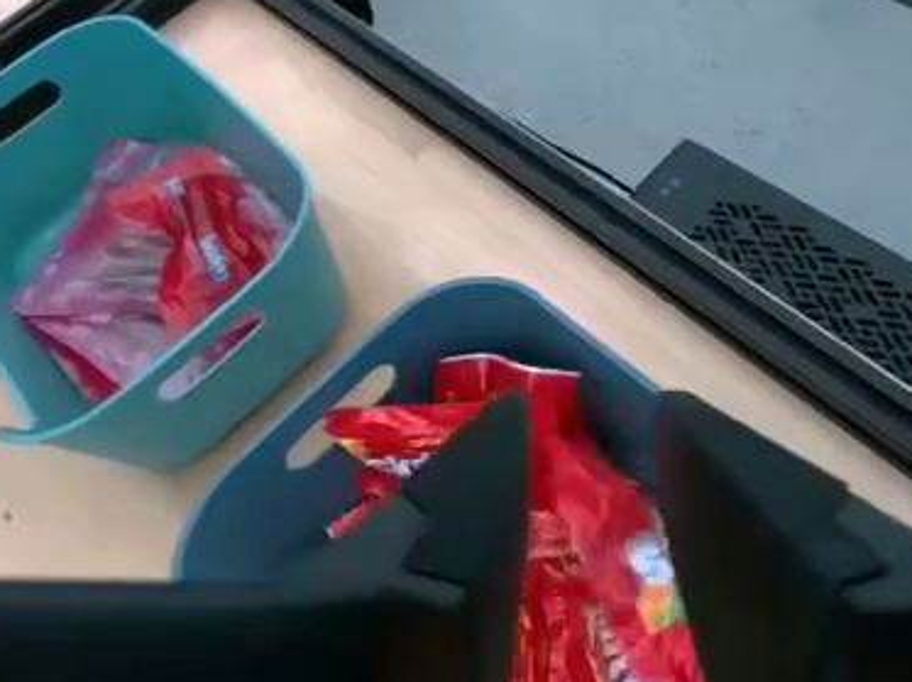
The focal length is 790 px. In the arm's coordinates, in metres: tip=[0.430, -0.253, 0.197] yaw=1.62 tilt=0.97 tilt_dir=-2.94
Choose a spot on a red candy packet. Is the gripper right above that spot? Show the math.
Red candy packet: pixel (578, 543)
Going straight down, the gripper lands at: (682, 646)
Gap right in the image ≈ -0.023 m
Gap up in the image ≈ 0.016 m
Image right, in the arm's axes = (cos(yaw), sin(yaw)) = (cos(1.62), sin(1.62)) = (-0.049, 0.999)
Image up, in the arm's axes = (-sin(yaw), cos(yaw)) = (-0.999, -0.049)
Move = gap right × image right + gap up × image up = -0.023 × (-0.049, 0.999) + 0.016 × (-0.999, -0.049) = (-0.015, -0.024) m
Goal = tip + move = (0.430, -0.253) + (-0.015, -0.024) = (0.415, -0.277) m
Distance to move = √((-0.015)² + (-0.024)²) = 0.028 m
Lined up (within 0.02 m)? 0.028 ≥ 0.02, so no
